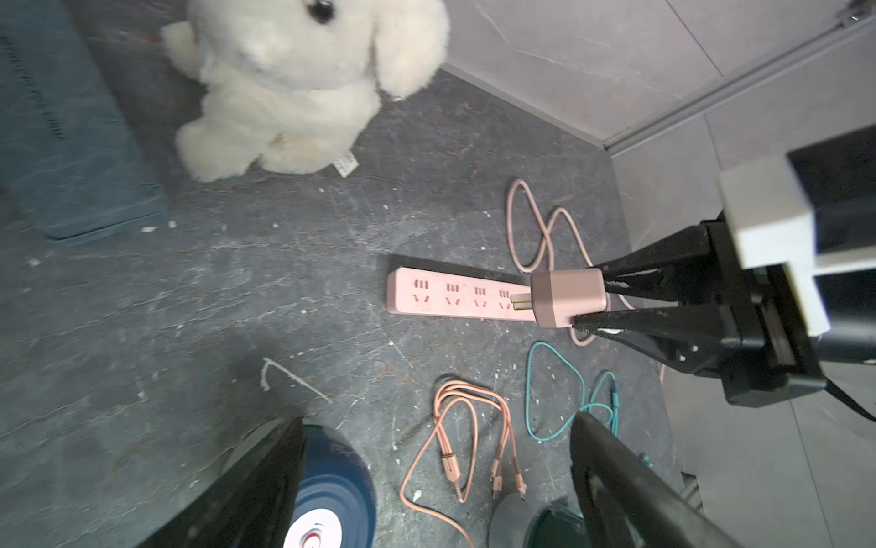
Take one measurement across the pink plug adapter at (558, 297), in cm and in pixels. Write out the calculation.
Actual size ≈ 3.6 cm
Opposite edges: (557, 270), (561, 327)
Size in pixels = √((561 - 557)² + (327 - 270)²) = 57 px
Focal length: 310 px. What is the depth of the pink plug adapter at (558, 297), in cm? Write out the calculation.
Depth = focal length × actual size / size in pixels = 310 × 3.6 / 57 = 19.6 cm
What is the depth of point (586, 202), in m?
0.641
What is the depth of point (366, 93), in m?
0.259
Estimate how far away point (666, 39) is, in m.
0.507
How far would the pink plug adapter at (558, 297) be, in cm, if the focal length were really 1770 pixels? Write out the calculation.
Depth = focal length × actual size / size in pixels = 1770 × 3.6 / 57 = 111.8 cm
